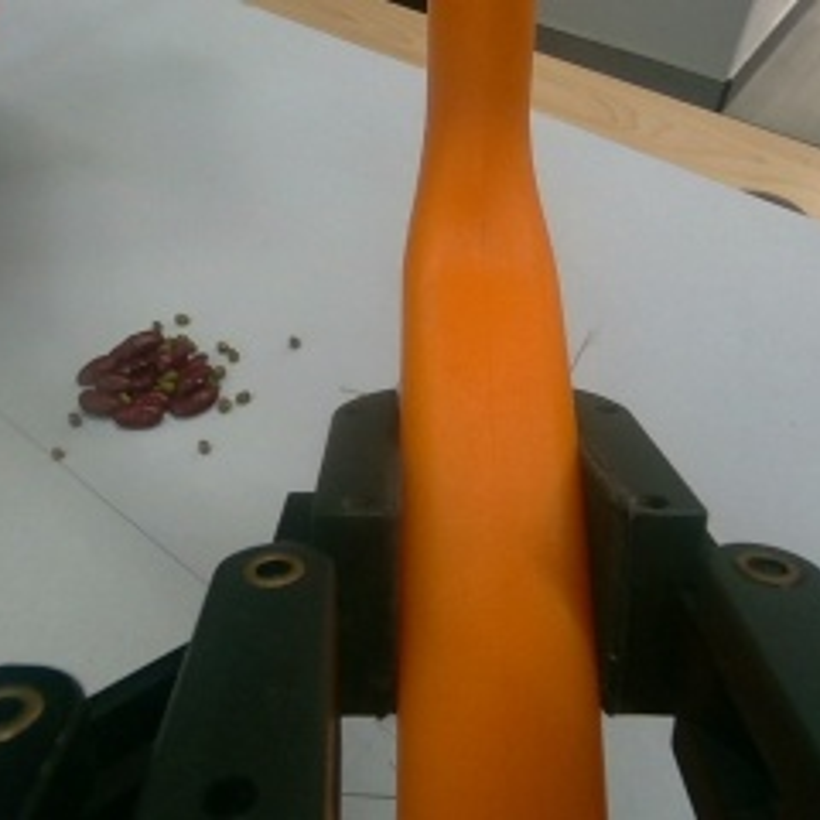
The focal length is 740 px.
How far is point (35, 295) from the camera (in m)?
0.304
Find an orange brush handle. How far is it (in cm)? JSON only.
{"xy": [497, 644], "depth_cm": 7.9}
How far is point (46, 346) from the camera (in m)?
0.287
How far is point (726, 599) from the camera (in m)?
0.068
